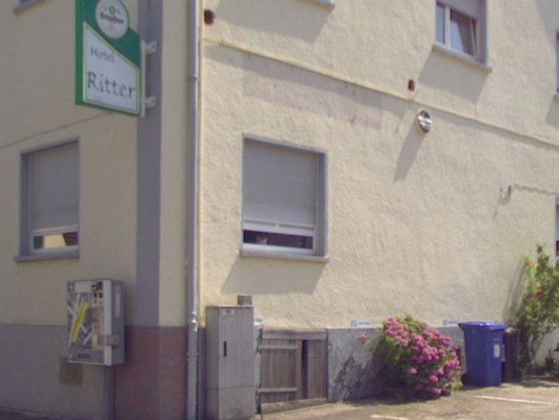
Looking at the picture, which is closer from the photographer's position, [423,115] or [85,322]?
[85,322]

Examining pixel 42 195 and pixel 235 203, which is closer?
pixel 235 203

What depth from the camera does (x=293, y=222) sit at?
12404 mm

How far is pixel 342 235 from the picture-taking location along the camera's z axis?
12.9 meters

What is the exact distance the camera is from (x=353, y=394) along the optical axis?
12816mm

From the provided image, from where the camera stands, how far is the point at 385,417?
11199 millimetres

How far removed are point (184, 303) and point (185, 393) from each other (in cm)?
106

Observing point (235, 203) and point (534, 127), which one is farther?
point (534, 127)

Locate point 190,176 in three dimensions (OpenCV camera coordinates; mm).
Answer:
(-1085, -392, 10933)

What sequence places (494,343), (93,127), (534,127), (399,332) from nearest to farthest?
(93,127) < (399,332) < (494,343) < (534,127)

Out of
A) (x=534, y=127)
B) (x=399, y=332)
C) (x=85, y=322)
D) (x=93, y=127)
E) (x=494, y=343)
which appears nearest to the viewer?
(x=85, y=322)

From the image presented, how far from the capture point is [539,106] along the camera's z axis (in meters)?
17.4

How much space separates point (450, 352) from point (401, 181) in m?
2.80

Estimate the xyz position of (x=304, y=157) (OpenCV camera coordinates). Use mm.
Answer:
(376, -721, 12693)

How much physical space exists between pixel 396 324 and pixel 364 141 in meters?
2.76

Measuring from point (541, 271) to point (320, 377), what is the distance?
5590 mm

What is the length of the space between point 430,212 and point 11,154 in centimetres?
671

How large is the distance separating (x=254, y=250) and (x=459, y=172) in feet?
16.3

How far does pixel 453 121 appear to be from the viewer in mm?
15256

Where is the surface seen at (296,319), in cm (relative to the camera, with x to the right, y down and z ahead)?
(25, 149, 1209)

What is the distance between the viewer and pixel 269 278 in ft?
38.6

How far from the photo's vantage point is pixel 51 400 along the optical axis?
476 inches

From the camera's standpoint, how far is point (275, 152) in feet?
40.2
